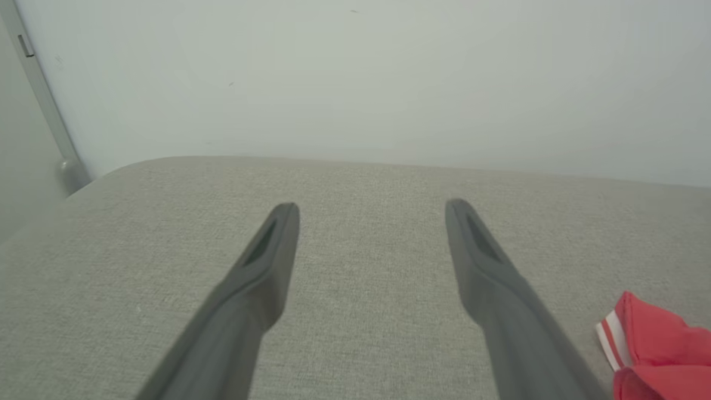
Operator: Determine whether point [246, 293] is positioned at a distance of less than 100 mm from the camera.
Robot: Yes
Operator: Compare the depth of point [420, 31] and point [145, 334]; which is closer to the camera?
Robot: Checking point [420, 31] against point [145, 334], the one with less depth is point [145, 334].
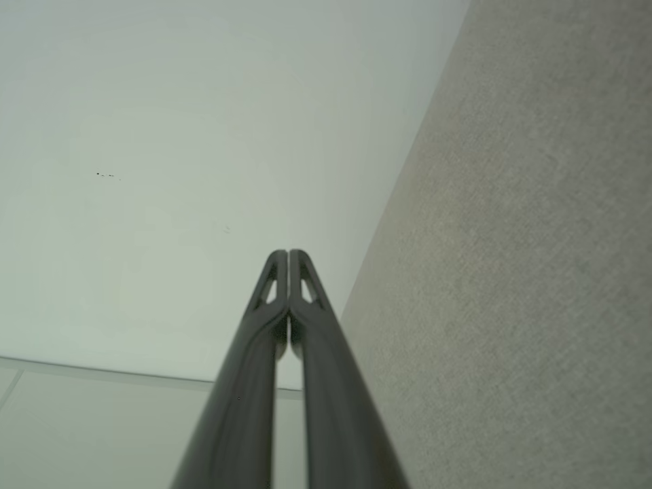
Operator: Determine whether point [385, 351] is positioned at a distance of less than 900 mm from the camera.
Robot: Yes
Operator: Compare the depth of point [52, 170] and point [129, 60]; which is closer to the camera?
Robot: Checking point [52, 170] against point [129, 60], the one with less depth is point [129, 60].
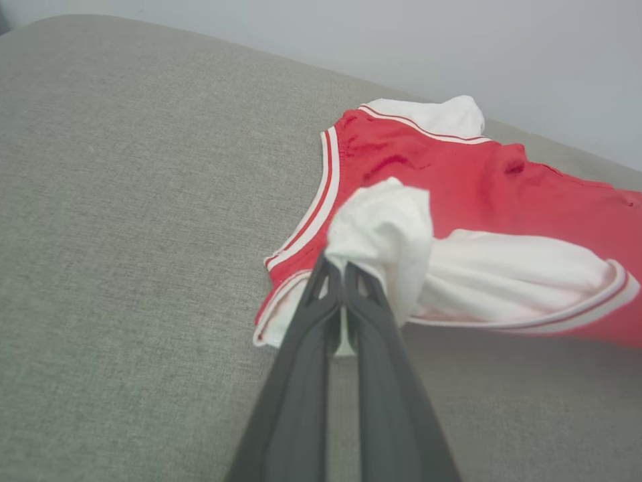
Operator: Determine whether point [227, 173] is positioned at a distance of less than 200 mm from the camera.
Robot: No
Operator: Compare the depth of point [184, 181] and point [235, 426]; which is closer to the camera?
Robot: Checking point [184, 181] against point [235, 426], the one with less depth is point [235, 426].
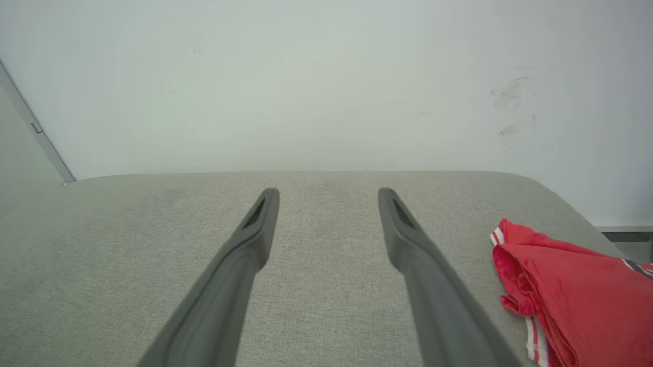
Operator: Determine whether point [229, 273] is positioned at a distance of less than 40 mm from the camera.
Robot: No
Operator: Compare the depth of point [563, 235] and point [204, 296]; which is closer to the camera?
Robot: Checking point [563, 235] against point [204, 296], the one with less depth is point [204, 296].
